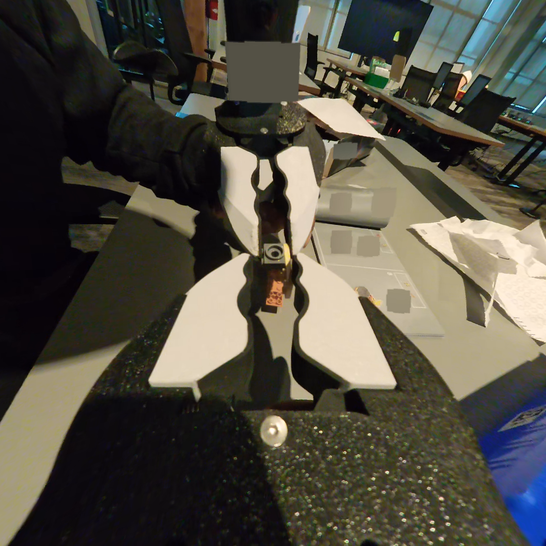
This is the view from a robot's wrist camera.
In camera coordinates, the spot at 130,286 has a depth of 21.5 cm.
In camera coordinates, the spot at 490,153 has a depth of 483.2 cm.
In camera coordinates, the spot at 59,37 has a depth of 20.8 cm.
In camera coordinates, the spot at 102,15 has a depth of 294.3 cm.
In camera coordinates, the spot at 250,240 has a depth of 14.3 cm.
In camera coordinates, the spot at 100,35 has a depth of 290.9 cm.
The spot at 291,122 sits 18.2 cm from the camera.
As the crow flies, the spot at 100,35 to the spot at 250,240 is 461.9 cm.
